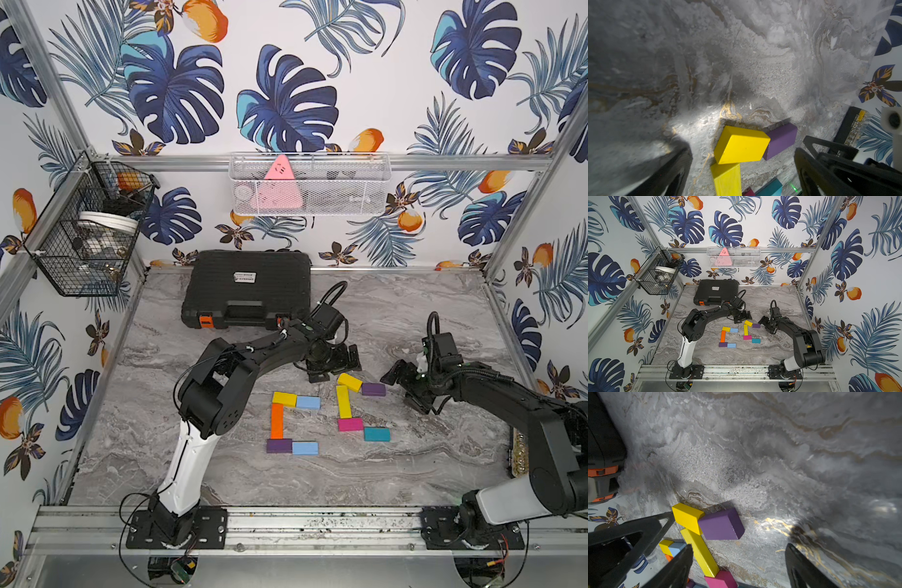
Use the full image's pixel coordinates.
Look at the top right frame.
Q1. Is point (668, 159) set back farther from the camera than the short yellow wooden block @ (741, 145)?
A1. No.

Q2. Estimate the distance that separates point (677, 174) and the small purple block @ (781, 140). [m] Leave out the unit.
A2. 0.124

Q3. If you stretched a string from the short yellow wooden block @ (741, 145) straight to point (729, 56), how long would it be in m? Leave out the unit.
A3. 0.081

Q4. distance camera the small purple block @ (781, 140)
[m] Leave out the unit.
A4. 0.150

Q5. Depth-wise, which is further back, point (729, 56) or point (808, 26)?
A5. point (808, 26)

